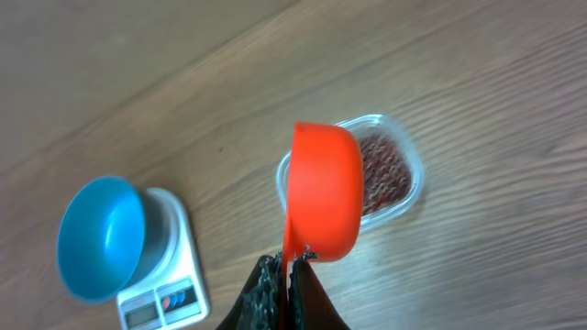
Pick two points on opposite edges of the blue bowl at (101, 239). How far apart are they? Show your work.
Physical size ≈ 16.9 cm
Opposite edges: (86, 300), (117, 177)
Apparent size = √((117 - 86)² + (300 - 177)²) = 127 px
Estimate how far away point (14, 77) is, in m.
0.482
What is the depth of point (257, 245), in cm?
43.2
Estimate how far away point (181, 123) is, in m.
0.536
